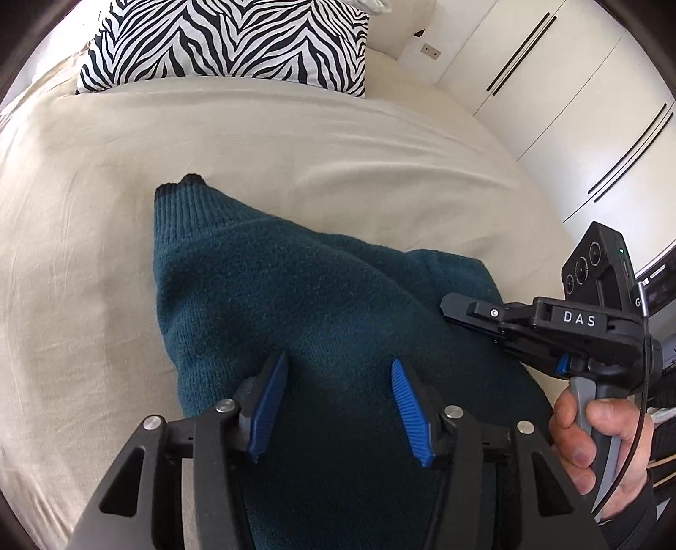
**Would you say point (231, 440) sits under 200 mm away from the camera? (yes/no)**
yes

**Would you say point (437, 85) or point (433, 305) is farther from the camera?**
point (437, 85)

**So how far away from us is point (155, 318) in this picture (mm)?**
110 mm

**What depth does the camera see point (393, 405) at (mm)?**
112 mm

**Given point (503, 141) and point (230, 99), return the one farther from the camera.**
point (503, 141)

